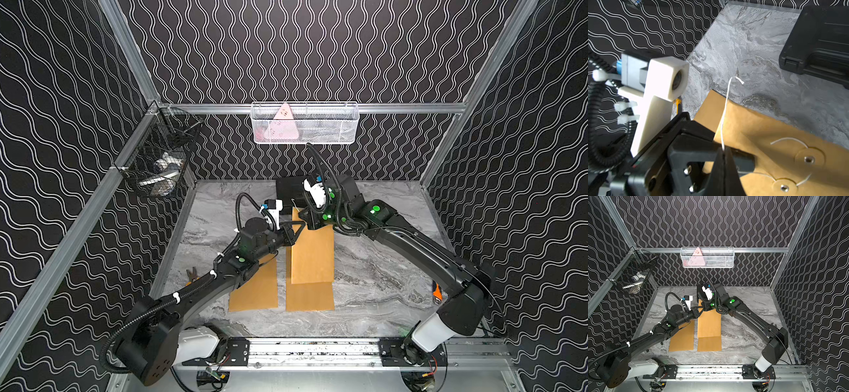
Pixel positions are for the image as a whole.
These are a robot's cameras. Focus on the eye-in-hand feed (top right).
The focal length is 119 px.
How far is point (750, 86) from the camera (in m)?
0.42
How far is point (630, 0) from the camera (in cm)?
33.3
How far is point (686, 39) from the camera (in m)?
0.64
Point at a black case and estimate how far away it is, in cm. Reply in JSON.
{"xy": [845, 47], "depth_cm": 28.3}
